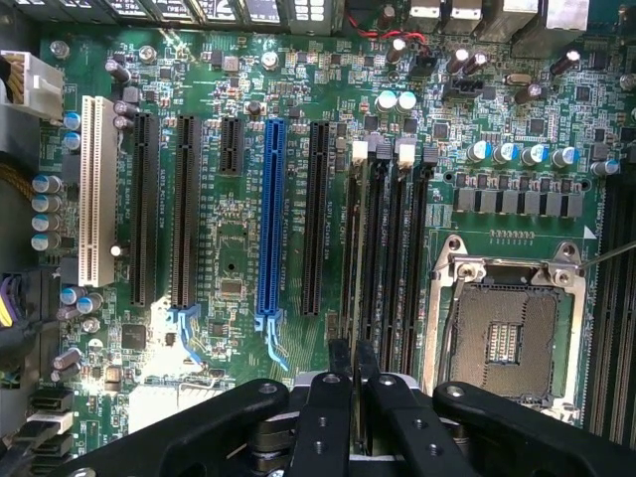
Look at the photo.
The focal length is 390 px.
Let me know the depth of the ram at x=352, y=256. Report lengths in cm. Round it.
19
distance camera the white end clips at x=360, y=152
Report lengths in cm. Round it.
17
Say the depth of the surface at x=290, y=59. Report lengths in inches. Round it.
7
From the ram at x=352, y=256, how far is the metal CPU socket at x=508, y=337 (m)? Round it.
0.09
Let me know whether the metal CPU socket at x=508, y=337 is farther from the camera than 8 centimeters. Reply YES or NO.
YES
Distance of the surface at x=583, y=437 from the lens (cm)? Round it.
8
